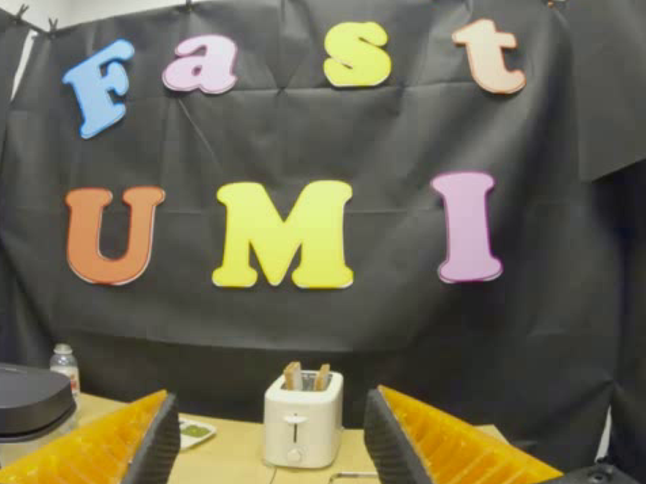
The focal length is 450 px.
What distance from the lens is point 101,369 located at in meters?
1.008

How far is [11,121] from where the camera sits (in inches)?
42.34

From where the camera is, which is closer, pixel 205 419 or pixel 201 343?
pixel 205 419

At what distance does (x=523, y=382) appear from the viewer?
96.3cm

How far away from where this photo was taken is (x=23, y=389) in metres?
0.433

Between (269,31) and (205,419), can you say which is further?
(269,31)

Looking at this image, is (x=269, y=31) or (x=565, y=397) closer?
(x=565, y=397)

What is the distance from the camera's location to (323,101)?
3.630 feet

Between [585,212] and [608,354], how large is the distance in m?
0.419

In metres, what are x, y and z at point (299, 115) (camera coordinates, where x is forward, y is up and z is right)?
(1.108, 0.376, -0.057)

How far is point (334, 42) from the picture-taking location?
43.89 inches

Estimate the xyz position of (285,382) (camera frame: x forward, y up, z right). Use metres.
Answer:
(0.750, -0.289, -0.061)

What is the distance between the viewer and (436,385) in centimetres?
99.1

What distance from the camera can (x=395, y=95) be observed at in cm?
109.5

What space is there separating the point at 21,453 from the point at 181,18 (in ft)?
4.422

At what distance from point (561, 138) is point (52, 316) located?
4.893 ft

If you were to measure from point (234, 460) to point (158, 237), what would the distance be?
65.8 centimetres

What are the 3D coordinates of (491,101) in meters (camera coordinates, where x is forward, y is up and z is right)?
(1.062, 0.421, 0.467)

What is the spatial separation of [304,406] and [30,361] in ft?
2.971

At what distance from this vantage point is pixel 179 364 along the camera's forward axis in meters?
1.013

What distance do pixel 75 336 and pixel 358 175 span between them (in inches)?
35.35
